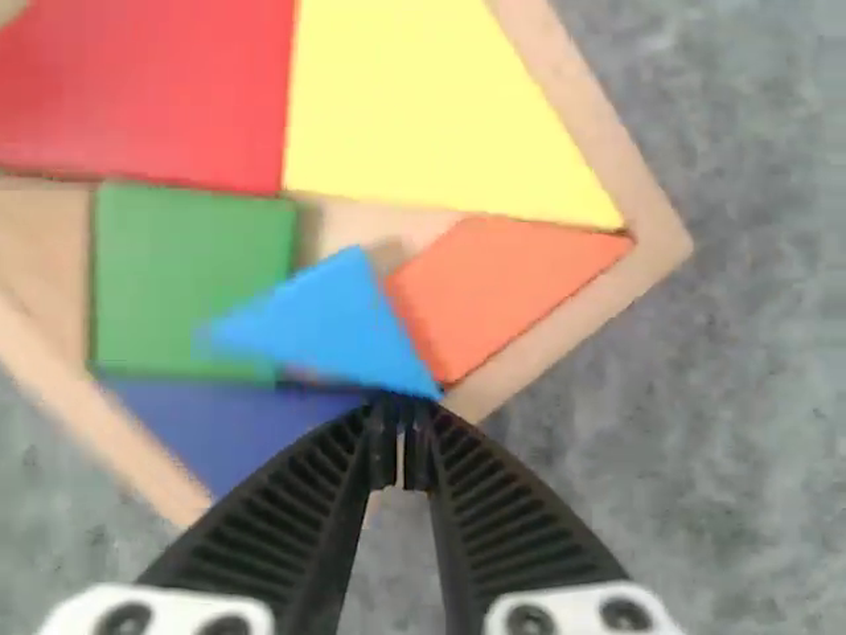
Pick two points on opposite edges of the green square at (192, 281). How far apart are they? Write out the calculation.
Actual size: about 3.8 cm
Edges: (186, 378), (198, 192)
Apparent size = sqrt((198 - 186)^2 + (378 - 192)^2) = 186 px
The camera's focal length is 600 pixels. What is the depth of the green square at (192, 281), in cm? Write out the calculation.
Distance = focal length * actual size / apparent size = 600 * 3.8 / 186 = 12.3 cm
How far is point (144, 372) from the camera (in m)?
0.125
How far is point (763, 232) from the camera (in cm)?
14.1
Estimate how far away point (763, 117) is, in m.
0.135
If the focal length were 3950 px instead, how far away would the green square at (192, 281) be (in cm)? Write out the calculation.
Distance = focal length * actual size / apparent size = 3950 * 3.8 / 186 = 80.7 cm
